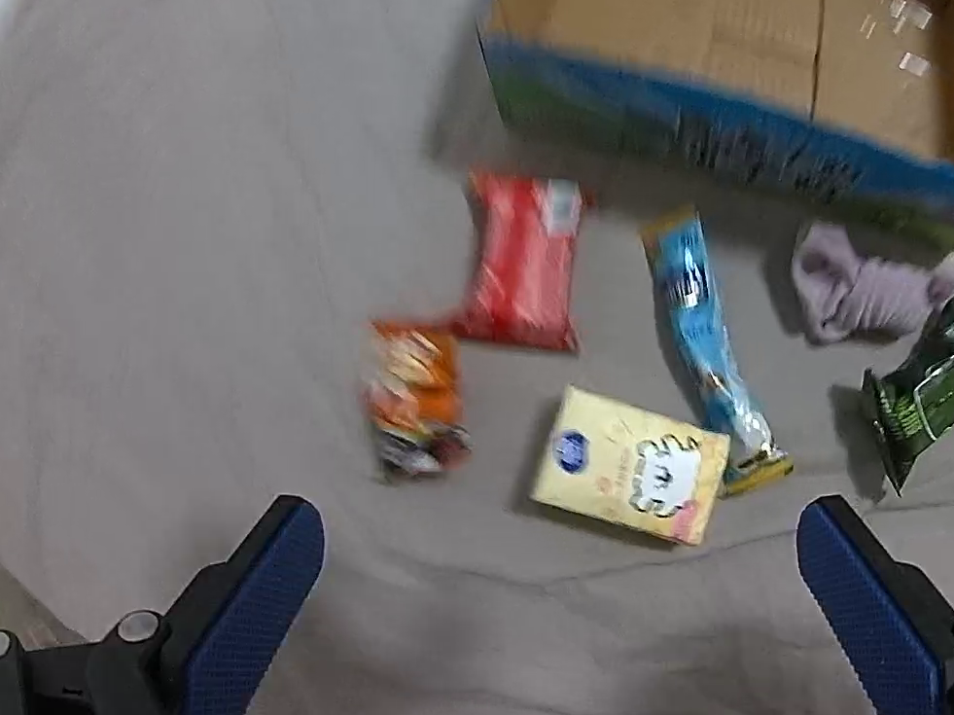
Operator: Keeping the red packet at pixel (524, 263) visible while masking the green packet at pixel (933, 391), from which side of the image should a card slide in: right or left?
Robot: right
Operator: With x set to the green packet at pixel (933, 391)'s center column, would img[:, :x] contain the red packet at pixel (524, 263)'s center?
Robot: yes
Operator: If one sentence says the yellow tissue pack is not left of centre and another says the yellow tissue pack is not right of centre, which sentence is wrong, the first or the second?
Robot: the second
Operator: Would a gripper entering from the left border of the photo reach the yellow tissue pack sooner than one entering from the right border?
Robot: no
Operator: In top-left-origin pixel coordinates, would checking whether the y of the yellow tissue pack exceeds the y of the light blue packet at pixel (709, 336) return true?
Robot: yes
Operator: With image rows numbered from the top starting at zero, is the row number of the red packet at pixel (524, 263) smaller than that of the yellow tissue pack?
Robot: yes
